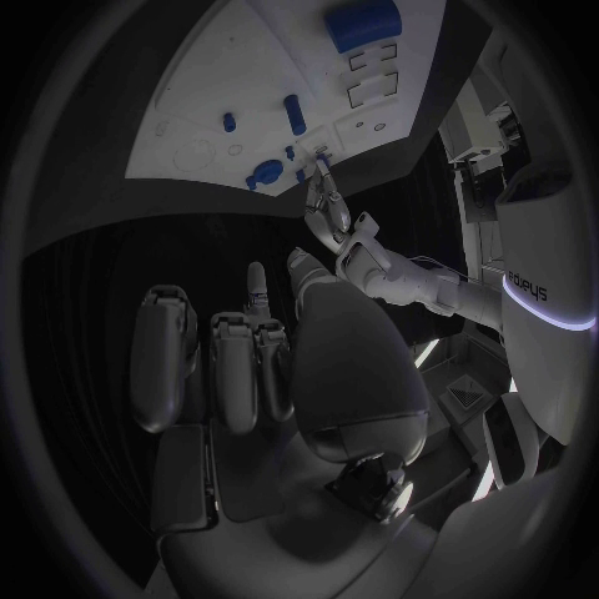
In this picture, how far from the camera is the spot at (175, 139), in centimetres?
13.6 centimetres
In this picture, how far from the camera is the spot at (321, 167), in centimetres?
29.8 centimetres
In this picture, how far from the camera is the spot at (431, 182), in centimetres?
96.3 centimetres
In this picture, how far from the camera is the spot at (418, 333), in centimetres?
122.7 centimetres
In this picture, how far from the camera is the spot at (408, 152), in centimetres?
35.7 centimetres
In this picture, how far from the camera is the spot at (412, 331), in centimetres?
124.1 centimetres
